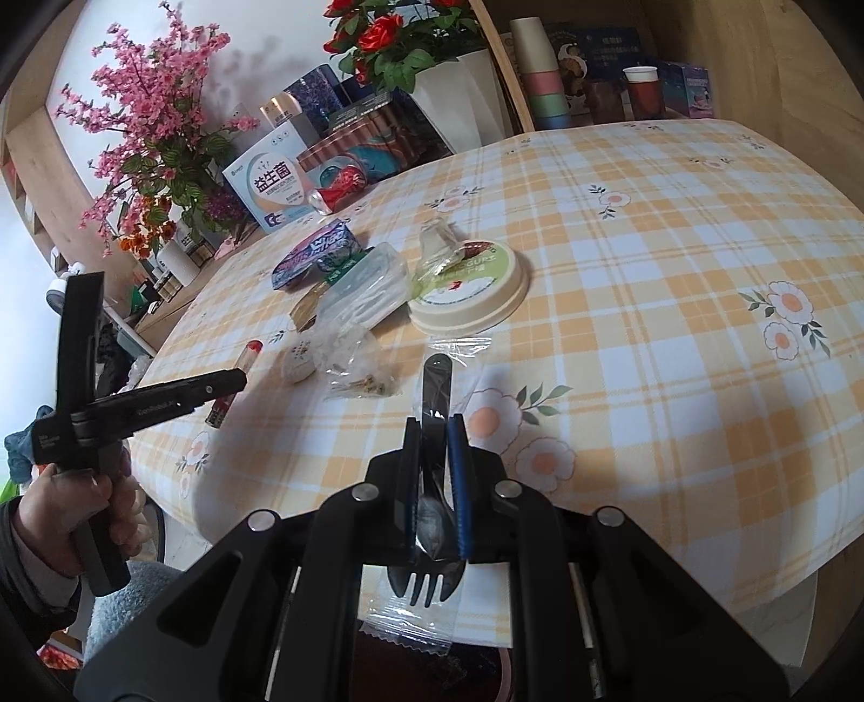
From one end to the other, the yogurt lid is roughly 8 cm.
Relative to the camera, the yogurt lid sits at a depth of 20 cm.
